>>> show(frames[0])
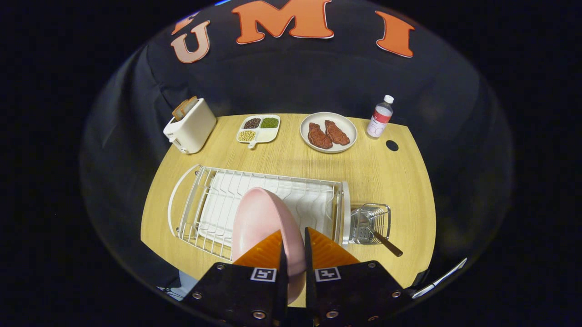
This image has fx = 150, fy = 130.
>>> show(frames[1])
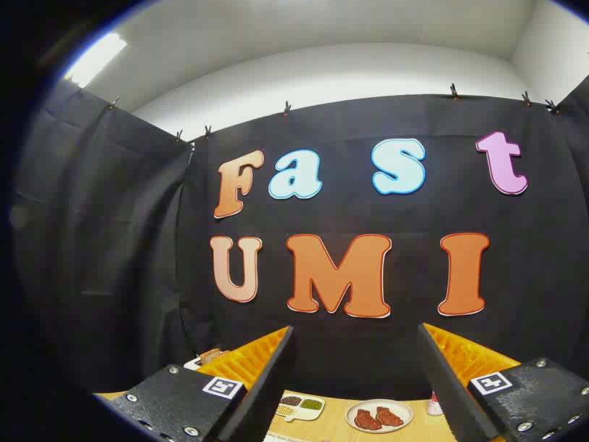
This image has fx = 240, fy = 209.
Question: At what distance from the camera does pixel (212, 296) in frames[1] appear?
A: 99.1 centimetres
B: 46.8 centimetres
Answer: A

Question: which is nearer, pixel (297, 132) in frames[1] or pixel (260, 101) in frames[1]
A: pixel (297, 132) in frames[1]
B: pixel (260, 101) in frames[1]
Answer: A

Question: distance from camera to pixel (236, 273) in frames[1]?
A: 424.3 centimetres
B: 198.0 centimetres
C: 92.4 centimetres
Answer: C

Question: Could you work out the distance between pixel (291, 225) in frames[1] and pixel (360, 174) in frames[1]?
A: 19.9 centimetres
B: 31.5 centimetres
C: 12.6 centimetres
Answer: B

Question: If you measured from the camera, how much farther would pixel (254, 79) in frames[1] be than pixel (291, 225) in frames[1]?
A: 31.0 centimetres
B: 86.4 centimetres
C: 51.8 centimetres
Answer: C

